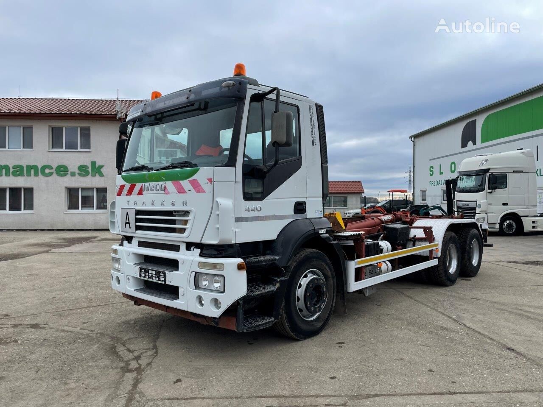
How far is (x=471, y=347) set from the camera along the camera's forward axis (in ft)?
13.3

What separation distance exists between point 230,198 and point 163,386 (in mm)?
1689

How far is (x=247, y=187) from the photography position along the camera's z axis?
3779 millimetres

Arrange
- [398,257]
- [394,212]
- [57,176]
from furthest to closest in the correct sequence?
[57,176] > [394,212] > [398,257]

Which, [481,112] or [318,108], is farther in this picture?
[481,112]

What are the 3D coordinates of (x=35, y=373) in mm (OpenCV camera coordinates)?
(-2118, 1528, 3492)

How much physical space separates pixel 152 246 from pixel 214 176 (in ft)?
3.93

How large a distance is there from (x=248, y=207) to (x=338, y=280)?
172cm

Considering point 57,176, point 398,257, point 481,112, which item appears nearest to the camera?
point 398,257

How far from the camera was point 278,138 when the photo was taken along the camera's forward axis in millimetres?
3678

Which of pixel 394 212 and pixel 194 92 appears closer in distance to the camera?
pixel 194 92

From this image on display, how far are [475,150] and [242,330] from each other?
24746mm

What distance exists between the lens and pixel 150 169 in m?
4.18

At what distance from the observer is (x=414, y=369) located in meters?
3.52

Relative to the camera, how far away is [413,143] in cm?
3319

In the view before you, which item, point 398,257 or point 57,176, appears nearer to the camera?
point 398,257

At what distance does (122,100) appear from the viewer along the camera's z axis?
22.7 m

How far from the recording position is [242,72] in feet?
13.0

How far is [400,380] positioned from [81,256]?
387 inches

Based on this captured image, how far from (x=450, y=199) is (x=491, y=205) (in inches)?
234

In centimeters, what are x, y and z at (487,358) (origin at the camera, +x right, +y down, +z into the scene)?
(209, 150, 377)

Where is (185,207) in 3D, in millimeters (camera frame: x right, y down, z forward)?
(-819, 42, 3691)

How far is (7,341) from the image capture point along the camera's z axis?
4.32m
